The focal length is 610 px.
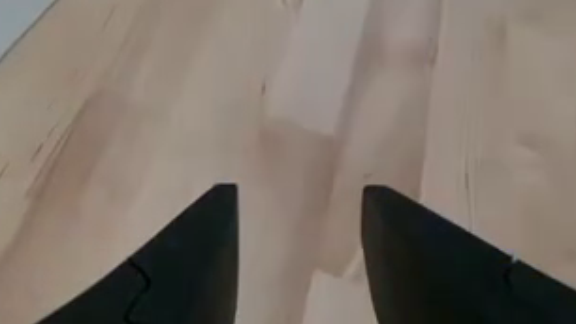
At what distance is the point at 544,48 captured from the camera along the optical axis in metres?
0.42

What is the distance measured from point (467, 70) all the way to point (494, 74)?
0.058 feet

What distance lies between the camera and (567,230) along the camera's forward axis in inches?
13.54

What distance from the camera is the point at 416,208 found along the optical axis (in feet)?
0.32

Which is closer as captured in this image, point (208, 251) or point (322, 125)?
point (208, 251)

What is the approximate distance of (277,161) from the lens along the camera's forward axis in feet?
1.07

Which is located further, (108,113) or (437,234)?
(108,113)

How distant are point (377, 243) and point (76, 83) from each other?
0.27 m

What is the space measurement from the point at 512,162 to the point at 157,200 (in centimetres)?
20.3

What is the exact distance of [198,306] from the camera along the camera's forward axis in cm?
7.1

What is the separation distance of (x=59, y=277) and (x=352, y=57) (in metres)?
0.21

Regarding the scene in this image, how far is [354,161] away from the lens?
33.7 cm

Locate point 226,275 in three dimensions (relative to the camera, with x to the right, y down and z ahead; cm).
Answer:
(-0.9, 1.7, 9.2)

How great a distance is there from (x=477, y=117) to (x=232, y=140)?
15.1cm

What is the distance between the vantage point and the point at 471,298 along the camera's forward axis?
0.224ft

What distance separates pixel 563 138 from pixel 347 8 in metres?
0.15

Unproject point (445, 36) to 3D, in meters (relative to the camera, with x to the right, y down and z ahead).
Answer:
(0.102, -0.083, 0.402)

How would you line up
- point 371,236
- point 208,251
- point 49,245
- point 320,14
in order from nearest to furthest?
point 208,251
point 371,236
point 49,245
point 320,14

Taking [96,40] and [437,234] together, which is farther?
[96,40]

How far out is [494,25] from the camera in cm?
41.7

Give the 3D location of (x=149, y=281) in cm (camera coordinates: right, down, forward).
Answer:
(-1.6, 1.4, 7.1)

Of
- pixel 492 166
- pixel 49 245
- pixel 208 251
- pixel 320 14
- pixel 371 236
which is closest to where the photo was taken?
pixel 208 251

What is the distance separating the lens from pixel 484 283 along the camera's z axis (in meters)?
0.07
